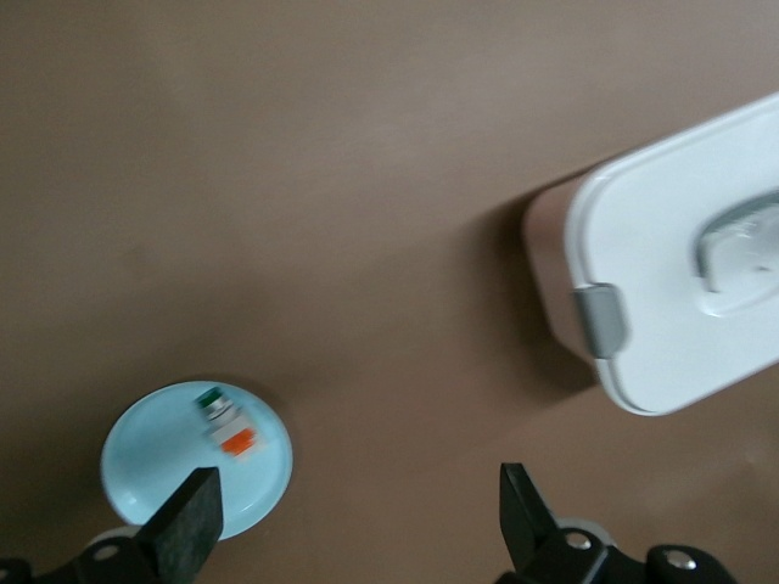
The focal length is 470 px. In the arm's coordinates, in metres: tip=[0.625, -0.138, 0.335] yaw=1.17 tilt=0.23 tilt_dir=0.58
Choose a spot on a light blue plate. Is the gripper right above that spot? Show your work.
Light blue plate: pixel (158, 443)
Spot straight below the gripper: (321, 288)
Error right in the image ≈ -0.176 m
Error up in the image ≈ -0.154 m
Image right, in the arm's axes = (cos(yaw), sin(yaw)) = (cos(1.17), sin(1.17)) = (0.390, 0.921)
Image up, in the arm's axes = (-sin(yaw), cos(yaw)) = (-0.921, 0.390)
Move = error right × image right + error up × image up = -0.176 × (0.390, 0.921) + (-0.154) × (-0.921, 0.390) = (0.073, -0.222) m
Goal = tip + move = (0.625, -0.138) + (0.073, -0.222) = (0.698, -0.360) m
Distance to move = √(0.073² + (-0.222)²) = 0.234 m
Lined up (within 0.02 m)? 0.234 ≥ 0.02, so no
